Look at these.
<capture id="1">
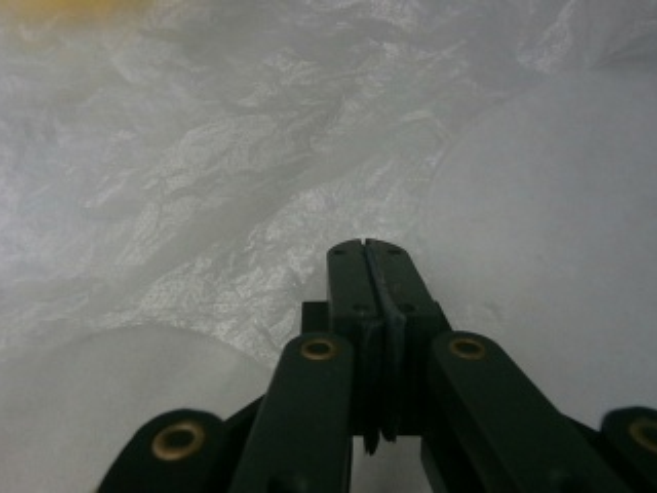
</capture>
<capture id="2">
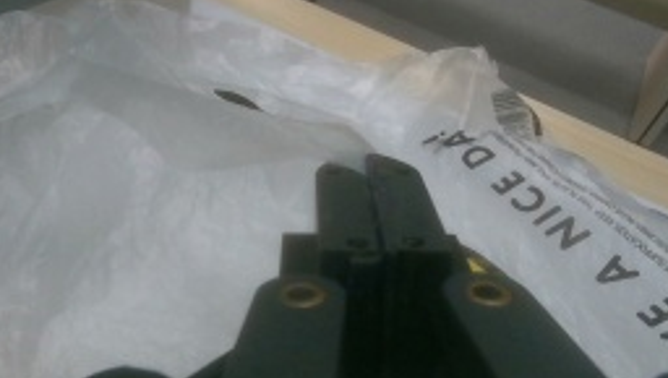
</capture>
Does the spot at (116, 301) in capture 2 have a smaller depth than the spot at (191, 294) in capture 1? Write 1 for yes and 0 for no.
0

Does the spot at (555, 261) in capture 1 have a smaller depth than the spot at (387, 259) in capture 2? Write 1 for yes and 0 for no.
0

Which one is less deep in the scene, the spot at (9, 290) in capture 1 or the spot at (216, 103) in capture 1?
the spot at (9, 290) in capture 1

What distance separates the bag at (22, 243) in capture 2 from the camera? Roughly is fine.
27 centimeters

